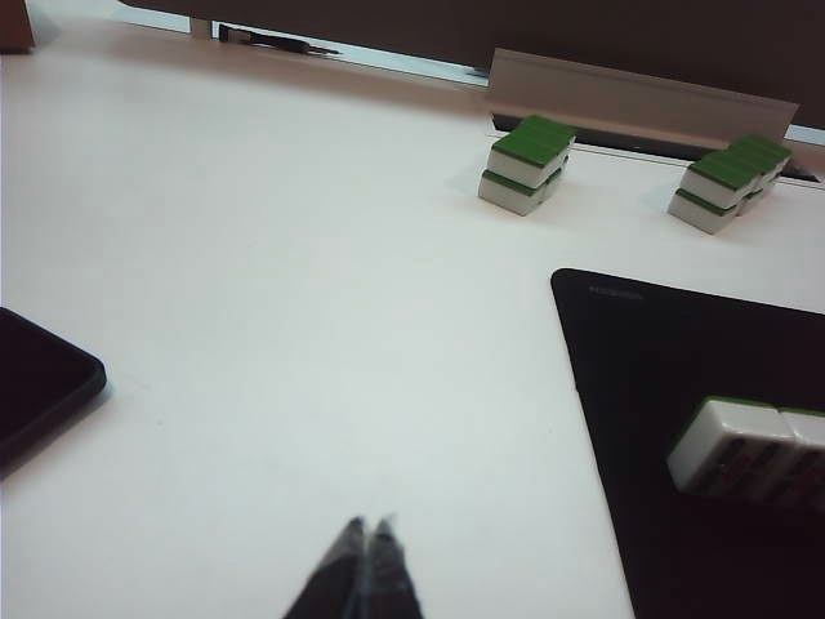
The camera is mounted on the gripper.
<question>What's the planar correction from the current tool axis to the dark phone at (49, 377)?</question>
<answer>left by 14.2cm and down by 5.8cm</answer>
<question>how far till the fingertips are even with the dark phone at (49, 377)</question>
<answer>12.7cm</answer>
